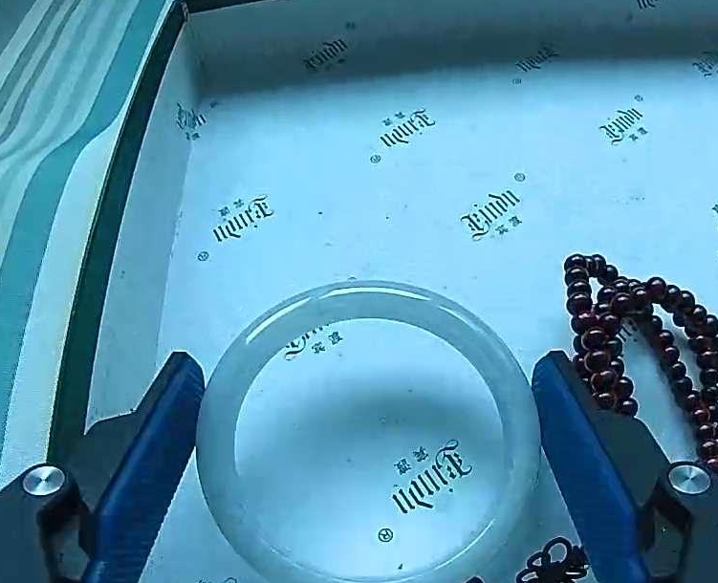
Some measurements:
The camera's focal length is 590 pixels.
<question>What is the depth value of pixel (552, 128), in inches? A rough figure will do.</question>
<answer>7</answer>
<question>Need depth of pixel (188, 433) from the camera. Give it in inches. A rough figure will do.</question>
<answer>4</answer>
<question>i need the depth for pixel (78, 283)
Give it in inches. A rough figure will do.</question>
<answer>5</answer>
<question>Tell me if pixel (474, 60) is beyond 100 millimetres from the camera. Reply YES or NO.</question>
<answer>YES</answer>
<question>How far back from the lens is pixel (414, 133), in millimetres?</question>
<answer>182</answer>
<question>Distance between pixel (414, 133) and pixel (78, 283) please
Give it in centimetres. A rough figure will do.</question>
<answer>11</answer>
